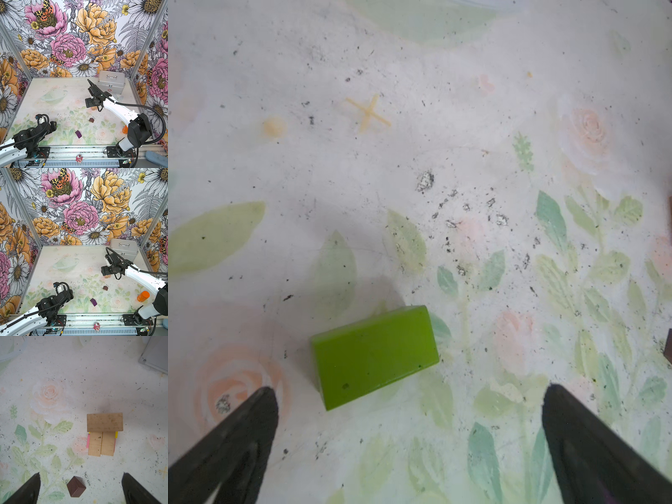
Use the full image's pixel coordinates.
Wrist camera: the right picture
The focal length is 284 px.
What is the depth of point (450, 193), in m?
0.212
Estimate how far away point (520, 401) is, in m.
0.200
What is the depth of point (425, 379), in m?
0.177
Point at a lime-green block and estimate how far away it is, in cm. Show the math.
Position in the image: (374, 355)
Edge pixels: (317, 374), (434, 335)
Apparent size = sqrt((434 - 317)^2 + (374 - 335)^2) = 123 px
Actual size ≈ 6.0 cm
Depth = focal length * actual size / apparent size = 284 * 6.0 / 123 = 13.9 cm
